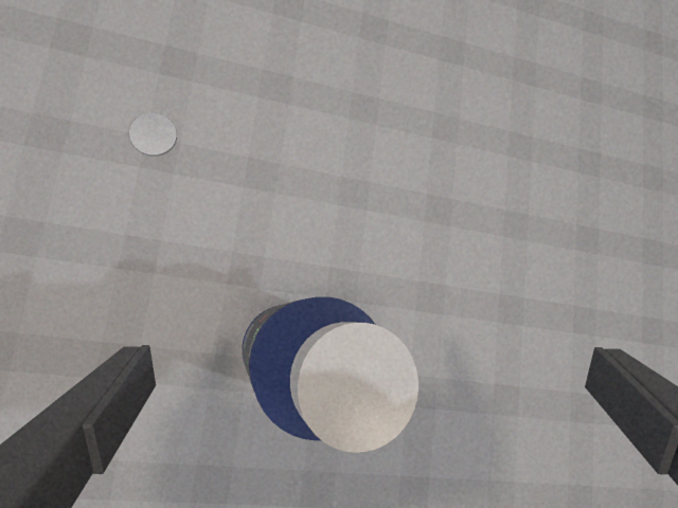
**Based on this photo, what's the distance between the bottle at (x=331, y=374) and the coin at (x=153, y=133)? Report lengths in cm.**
They're about 19.0 centimetres apart.

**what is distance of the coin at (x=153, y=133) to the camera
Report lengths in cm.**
The coin at (x=153, y=133) sits about 23.9 centimetres away.

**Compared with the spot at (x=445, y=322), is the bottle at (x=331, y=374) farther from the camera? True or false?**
False.

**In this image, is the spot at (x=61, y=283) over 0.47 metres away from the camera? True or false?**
False.

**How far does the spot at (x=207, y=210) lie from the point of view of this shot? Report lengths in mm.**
Depth: 242 millimetres.

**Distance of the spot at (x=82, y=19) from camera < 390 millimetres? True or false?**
True.

